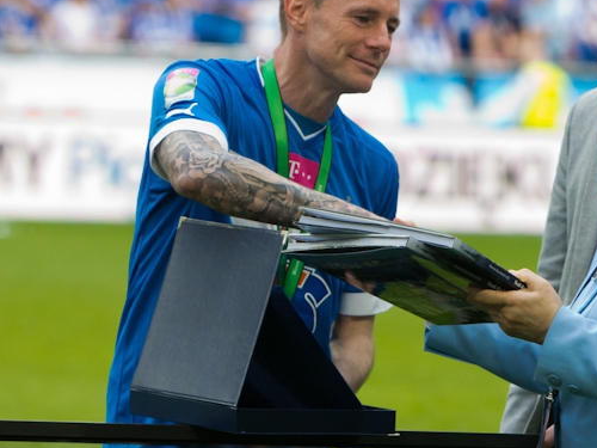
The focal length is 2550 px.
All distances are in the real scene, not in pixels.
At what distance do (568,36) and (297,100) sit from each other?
34.6 meters

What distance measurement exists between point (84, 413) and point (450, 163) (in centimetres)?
1663

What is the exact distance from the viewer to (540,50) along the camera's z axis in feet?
133

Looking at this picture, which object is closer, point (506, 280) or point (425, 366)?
point (506, 280)

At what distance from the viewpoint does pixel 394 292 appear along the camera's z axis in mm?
4873

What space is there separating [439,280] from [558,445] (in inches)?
26.2

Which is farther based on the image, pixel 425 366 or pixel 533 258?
pixel 533 258

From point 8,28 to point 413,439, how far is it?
1352 inches

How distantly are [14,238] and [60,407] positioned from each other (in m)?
15.3

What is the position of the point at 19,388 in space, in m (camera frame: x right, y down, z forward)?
(-1.92, 1.13, 17.59)

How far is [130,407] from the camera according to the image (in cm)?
503

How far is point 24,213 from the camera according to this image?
32158 mm

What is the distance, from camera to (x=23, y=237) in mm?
31674

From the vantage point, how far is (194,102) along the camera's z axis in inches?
231

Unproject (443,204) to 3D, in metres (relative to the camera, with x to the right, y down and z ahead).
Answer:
(1.82, -0.24, 32.04)

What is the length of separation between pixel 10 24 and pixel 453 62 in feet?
25.0

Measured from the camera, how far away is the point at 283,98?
6485 mm

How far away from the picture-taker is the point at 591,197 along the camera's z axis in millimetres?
6379

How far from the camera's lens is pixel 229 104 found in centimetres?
619

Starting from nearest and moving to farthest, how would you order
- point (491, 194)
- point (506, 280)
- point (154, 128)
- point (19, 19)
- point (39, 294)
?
point (506, 280) < point (154, 128) < point (39, 294) < point (491, 194) < point (19, 19)

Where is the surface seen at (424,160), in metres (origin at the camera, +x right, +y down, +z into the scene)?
(1.59, -0.80, 32.13)

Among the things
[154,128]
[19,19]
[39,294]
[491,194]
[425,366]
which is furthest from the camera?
[19,19]
